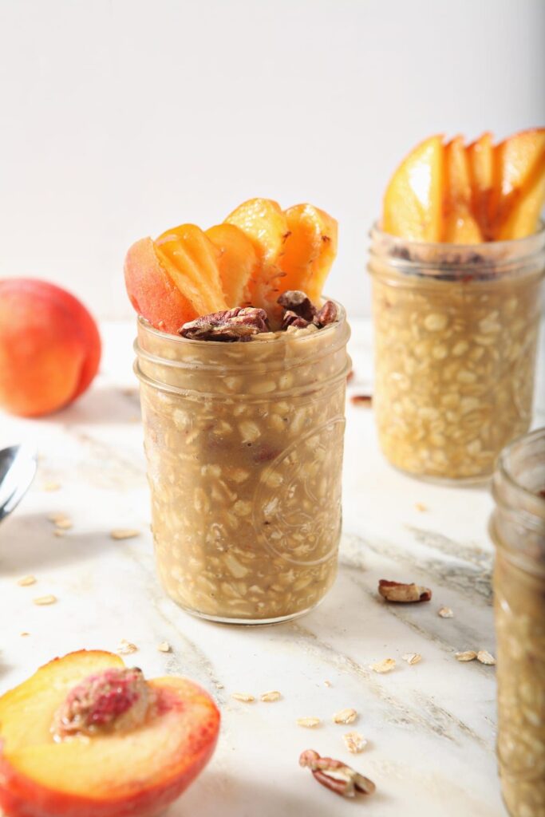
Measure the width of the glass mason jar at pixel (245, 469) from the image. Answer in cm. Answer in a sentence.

For the glass mason jar at pixel (245, 469), the width is 7 cm.

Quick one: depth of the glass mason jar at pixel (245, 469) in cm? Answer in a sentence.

From the look of it, the glass mason jar at pixel (245, 469) is 54 cm from the camera.

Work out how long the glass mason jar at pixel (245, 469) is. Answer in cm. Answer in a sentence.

Based on the photo, the length of the glass mason jar at pixel (245, 469) is estimated at 10 cm.

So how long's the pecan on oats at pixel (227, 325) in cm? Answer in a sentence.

Measured end to end, the pecan on oats at pixel (227, 325) is approximately 3 cm.

